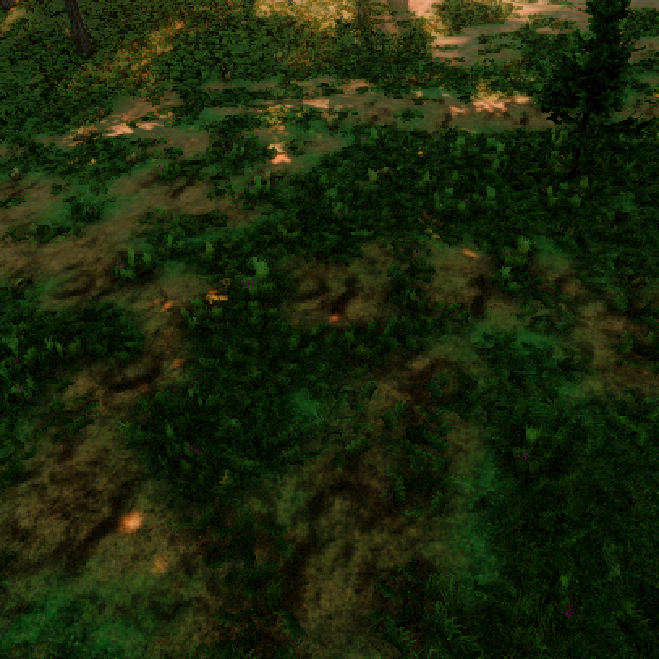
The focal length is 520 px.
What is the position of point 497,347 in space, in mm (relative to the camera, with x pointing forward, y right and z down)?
(7234, 2311, 223)

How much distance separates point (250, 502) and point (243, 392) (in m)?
1.54

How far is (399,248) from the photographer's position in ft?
30.7

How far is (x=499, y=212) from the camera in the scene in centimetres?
1007

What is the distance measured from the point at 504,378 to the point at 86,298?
22.6ft

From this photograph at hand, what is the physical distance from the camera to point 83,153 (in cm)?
1440

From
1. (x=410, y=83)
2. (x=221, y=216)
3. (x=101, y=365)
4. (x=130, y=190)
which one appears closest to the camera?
(x=101, y=365)

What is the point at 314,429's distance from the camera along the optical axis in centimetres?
630

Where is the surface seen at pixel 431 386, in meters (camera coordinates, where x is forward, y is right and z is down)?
(6.71, 1.29, 0.70)

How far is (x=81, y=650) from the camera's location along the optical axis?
14.9 feet

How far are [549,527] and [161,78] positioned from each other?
20432 mm

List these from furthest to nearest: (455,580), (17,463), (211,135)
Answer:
(211,135), (17,463), (455,580)

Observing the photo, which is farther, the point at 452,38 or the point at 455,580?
the point at 452,38

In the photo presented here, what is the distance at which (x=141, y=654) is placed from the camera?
449 centimetres

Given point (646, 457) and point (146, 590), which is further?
point (646, 457)

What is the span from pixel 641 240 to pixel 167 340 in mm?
8065

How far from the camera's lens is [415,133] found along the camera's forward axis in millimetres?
13745

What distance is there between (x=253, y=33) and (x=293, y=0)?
4.92 m

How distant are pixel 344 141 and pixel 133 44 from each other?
44.4 ft

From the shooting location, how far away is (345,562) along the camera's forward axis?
16.5 ft

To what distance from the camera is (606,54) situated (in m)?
9.06

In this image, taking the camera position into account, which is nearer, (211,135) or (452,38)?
(211,135)

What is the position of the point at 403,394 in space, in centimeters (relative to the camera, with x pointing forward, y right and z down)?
(666, 94, 80)
